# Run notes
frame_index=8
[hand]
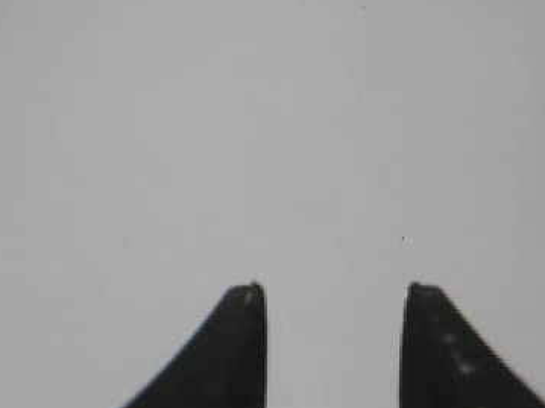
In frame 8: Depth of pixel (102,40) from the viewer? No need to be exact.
The depth is 54 cm.
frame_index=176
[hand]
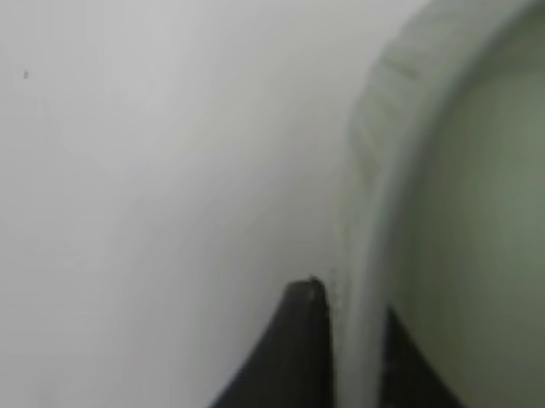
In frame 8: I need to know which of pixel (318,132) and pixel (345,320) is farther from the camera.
Pixel (318,132) is the more distant one.
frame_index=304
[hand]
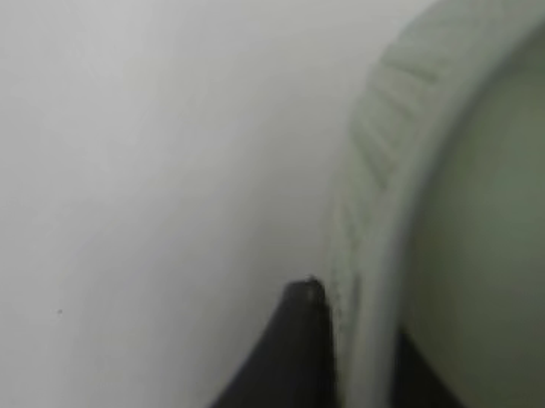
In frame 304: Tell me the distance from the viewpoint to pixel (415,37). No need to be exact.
About 22 cm.
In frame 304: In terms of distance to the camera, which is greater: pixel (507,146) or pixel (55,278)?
Pixel (55,278), I'd say.
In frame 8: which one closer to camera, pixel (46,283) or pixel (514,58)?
Pixel (46,283) is the nearer one.
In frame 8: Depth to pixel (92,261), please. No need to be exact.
That's 42 cm.
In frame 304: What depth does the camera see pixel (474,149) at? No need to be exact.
Around 18 cm.
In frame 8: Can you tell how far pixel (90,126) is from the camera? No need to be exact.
Maybe 48 cm.
